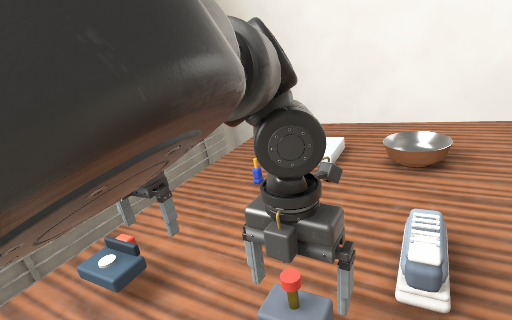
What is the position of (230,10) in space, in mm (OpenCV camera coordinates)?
(-210, -1233, 2485)

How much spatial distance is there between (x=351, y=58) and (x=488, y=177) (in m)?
1.36

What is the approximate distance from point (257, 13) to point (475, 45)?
4.945ft

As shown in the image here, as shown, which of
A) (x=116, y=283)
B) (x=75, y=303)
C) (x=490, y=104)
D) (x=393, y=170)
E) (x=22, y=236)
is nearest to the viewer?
(x=22, y=236)

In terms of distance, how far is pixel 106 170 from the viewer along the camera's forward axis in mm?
53

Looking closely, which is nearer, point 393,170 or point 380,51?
point 393,170

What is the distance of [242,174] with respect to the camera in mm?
1473

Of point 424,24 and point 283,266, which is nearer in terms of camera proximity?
point 283,266

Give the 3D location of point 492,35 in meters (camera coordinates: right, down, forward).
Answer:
(1.391, -0.732, 1.771)

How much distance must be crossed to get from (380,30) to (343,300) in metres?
2.11

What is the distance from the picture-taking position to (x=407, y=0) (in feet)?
6.23

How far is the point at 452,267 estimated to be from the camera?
2.420ft

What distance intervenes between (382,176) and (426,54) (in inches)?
47.55

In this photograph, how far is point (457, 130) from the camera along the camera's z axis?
1567mm

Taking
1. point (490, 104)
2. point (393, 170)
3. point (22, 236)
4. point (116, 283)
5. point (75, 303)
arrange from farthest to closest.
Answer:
1. point (490, 104)
2. point (393, 170)
3. point (75, 303)
4. point (116, 283)
5. point (22, 236)

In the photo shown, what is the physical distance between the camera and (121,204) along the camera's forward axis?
586 millimetres

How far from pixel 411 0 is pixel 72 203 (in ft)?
7.62

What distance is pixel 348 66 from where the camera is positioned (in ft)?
7.27

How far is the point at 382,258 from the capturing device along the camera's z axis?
80.3cm

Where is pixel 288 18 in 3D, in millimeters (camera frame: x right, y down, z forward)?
(247, -1075, 2288)

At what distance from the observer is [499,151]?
4.172 ft

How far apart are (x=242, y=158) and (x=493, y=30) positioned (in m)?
1.65
